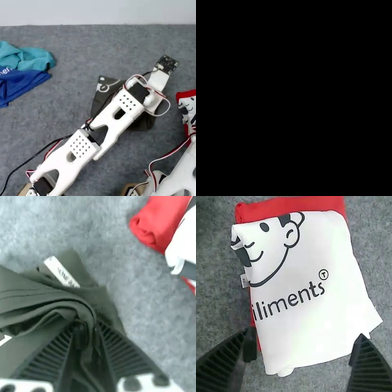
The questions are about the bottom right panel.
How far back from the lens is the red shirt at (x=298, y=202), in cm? 26.7 centimeters
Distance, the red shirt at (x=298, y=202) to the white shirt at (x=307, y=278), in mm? 100 millimeters
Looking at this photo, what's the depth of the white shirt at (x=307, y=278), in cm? 23.6 centimeters
